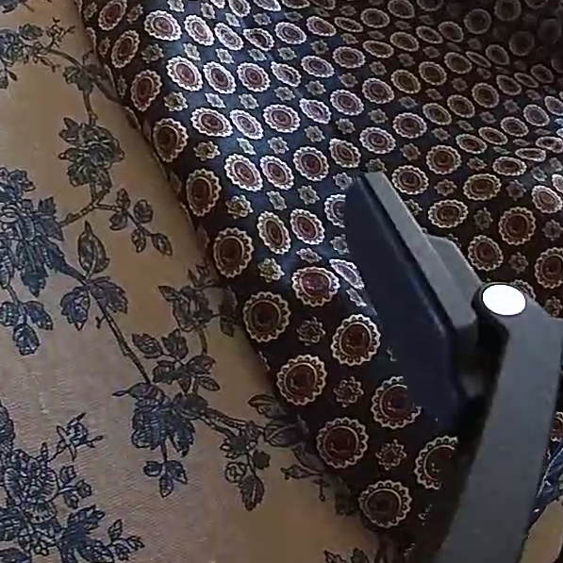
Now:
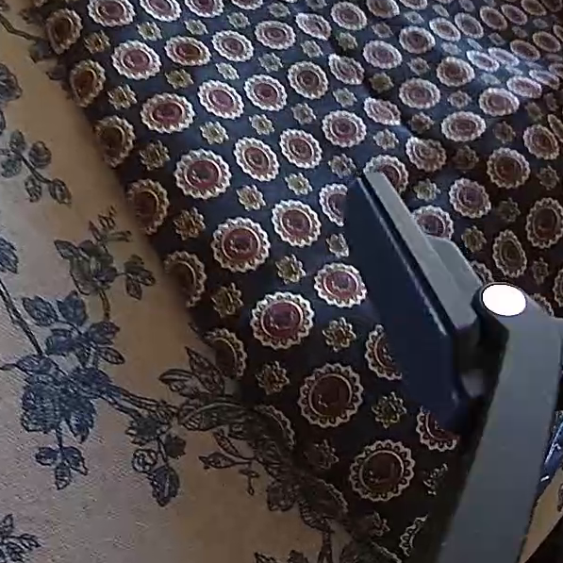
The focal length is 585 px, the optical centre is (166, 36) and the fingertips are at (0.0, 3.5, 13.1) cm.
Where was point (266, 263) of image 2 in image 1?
[335, 299]
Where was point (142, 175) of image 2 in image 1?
[229, 224]
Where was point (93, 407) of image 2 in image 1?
[193, 427]
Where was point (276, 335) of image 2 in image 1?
[352, 354]
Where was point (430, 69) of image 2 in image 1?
[451, 137]
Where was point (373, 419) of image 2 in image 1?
[428, 432]
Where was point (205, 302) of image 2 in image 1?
[289, 334]
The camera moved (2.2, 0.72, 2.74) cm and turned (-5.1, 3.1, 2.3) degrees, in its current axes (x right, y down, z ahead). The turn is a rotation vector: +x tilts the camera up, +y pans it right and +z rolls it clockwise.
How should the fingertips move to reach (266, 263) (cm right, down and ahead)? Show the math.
In image 1: (335, 299)
Lens distortion: too large to triangulate
Depth ~ 14.2 cm
Right of the camera ~ 2.6 cm
Down from the camera ~ 5.9 cm
Offset = (right, down, depth) - fingertips = (2.6, 5.9, 14.2) - (0.0, 3.5, 13.1) = (2.6, 2.4, 1.1) cm
Would the fingertips close on that exact spot? no
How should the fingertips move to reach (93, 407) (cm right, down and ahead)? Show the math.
In image 1: (193, 427)
Lens distortion: too large to triangulate
Depth ~ 12.2 cm
Right of the camera ~ -1.8 cm
Down from the camera ~ 9.1 cm
Offset = (right, down, depth) - fingertips = (-1.8, 9.1, 12.2) - (0.0, 3.5, 13.1) = (-1.8, 5.6, -0.9) cm
Would the fingertips close on that exact spot? no
